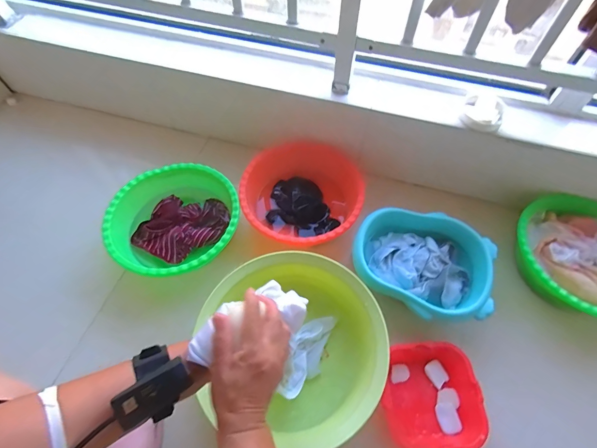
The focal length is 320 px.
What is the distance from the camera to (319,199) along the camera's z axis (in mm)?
862

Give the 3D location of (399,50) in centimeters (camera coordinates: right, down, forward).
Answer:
(21.7, -37.4, 68.4)

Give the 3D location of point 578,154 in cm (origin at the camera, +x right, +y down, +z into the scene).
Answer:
(62.3, -15.4, 69.5)

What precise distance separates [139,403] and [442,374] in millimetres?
600

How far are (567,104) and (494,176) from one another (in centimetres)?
21.4

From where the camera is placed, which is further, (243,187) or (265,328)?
(243,187)

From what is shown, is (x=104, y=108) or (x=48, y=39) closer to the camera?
(x=48, y=39)

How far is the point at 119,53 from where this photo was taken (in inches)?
37.86

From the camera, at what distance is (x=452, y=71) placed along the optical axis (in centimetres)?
79.6

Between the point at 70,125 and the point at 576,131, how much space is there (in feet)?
5.45

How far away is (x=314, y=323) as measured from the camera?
696mm

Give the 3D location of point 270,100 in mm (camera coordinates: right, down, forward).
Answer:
(-77, -337, 874)

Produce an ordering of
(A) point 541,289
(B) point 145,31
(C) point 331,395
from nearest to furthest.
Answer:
1. (C) point 331,395
2. (A) point 541,289
3. (B) point 145,31

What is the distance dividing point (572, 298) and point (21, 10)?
1.61 metres

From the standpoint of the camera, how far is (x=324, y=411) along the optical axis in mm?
615

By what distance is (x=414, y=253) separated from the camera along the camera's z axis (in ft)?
2.48

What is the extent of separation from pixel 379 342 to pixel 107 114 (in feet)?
3.91

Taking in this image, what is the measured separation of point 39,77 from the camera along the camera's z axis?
1087mm

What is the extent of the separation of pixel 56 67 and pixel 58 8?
0.596 feet

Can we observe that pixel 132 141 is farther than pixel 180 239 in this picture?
Yes

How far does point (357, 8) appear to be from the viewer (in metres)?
0.63

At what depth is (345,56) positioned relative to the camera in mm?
720

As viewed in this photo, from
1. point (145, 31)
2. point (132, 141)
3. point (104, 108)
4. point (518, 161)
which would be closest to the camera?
point (518, 161)
